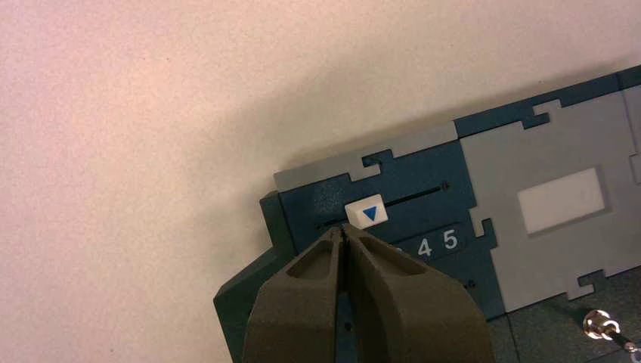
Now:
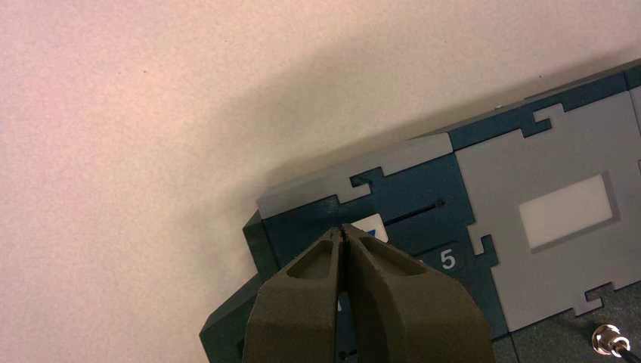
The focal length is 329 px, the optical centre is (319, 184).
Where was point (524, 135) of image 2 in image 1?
[524, 127]
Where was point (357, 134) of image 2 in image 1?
[366, 128]
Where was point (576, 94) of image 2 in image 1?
[572, 92]
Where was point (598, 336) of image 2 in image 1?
[589, 321]
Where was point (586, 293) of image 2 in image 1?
[578, 278]
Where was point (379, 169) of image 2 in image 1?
[389, 151]
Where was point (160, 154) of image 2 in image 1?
[178, 138]
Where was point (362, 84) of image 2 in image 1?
[372, 81]
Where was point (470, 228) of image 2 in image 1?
[472, 211]
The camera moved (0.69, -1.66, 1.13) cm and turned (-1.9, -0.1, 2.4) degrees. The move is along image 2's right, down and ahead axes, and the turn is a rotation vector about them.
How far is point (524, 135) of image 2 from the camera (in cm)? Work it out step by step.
In image 1: (524, 127)
Lens distortion: small
Without the rotation = (524, 127) rotated by (1.9, 0.1, -2.4) degrees = (523, 107)
Disparity in y = 107 - 135 = -28 px
Pixels from centre = 107 - 184 = -77 px
Depth = (focal length × move down - pixels from centre × move ahead) / disparity = (329 × (-1.66) - (-77) × 1.13) / (-28) = (-546.14 - (-87.01)) / (-28) = -459.13 / (-28) = 16.4 cm
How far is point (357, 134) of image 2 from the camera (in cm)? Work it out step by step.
In image 1: (366, 128)
Lens distortion: small
Without the rotation = (366, 128) rotated by (1.9, 0.1, -2.4) degrees = (364, 115)
Disparity in y = 115 - 134 = -19 px
Pixels from centre = 115 - 184 = -69 px
Depth = (focal length × move down - pixels from centre × move ahead) / disparity = (329 × (-1.66) - (-69) × 1.13) / (-19) = (-546.14 - (-77.97)) / (-19) = -468.17 / (-19) = 24.6 cm
